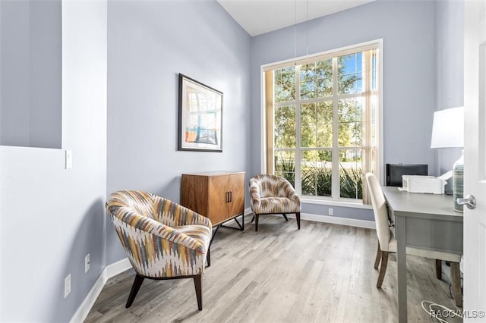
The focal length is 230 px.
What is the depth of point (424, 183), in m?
1.93
